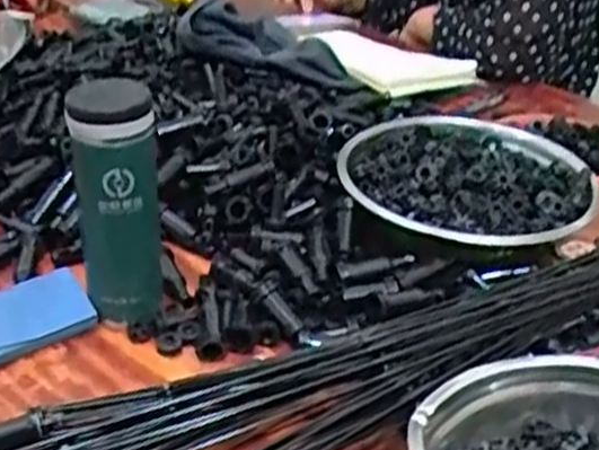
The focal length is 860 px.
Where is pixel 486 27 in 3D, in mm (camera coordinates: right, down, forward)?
(242, -256, 1140)

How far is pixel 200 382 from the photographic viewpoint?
1.802 feet

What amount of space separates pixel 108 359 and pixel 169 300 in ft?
0.23

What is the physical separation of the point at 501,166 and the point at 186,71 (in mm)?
352

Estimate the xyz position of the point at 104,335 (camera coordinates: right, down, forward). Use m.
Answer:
(-0.153, 0.086, 0.662)

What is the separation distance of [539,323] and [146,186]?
299 millimetres

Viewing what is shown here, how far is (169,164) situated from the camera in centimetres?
77.8

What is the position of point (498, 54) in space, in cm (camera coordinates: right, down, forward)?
(25.5, -21.8, 112.9)

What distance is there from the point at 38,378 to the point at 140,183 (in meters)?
0.17

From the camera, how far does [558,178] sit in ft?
2.58

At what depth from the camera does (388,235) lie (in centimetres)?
72.1

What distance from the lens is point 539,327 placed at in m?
0.62

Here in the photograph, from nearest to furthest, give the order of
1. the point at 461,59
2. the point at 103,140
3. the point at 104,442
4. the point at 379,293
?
the point at 104,442, the point at 103,140, the point at 379,293, the point at 461,59

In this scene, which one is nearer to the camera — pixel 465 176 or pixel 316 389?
pixel 316 389

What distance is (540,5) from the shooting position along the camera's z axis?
110.7 centimetres

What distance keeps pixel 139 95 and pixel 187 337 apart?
7.46 inches

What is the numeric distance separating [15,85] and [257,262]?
0.37 metres

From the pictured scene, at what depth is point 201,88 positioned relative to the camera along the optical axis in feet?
3.04

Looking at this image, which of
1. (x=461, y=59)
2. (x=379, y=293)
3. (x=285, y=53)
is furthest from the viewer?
(x=461, y=59)

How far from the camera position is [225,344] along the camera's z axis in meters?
0.64

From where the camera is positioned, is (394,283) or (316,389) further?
(394,283)

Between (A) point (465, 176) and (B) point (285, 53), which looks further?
(B) point (285, 53)

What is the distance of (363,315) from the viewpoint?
26.08 inches
